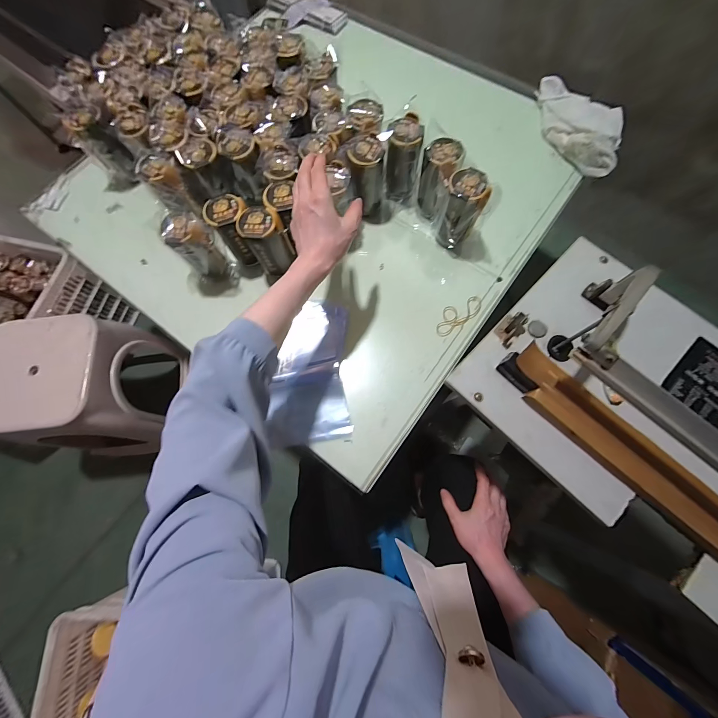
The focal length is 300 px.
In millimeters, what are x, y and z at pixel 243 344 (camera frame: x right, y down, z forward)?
(-129, -17, 341)

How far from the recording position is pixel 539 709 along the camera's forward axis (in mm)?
254

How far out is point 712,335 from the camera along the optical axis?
1.273ft

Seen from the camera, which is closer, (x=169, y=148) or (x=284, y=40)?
(x=169, y=148)

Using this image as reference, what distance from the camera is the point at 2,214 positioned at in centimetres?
129.9

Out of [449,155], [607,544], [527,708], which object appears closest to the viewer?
[527,708]

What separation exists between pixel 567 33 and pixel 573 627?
5.003 ft

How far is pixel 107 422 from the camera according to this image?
0.771 m

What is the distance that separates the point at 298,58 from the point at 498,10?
0.786 meters

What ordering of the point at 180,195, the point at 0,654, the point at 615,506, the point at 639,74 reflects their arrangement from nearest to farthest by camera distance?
1. the point at 615,506
2. the point at 180,195
3. the point at 639,74
4. the point at 0,654

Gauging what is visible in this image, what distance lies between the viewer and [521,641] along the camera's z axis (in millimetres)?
412

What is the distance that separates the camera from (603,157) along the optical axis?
617 millimetres

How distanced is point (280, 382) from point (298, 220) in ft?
0.890

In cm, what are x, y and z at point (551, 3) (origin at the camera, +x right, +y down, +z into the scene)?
(53.0, -97.6, 83.6)

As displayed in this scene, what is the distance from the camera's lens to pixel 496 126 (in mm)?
691

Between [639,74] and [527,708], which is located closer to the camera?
[527,708]

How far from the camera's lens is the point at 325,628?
206 mm

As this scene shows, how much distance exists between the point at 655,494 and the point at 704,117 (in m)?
1.081

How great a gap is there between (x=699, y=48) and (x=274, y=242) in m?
1.101

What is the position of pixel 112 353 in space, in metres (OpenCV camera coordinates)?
(-0.651, -0.015, 0.804)

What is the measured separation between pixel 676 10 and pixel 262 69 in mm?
969

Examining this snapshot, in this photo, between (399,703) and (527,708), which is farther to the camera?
(527,708)

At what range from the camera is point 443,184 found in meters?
0.532
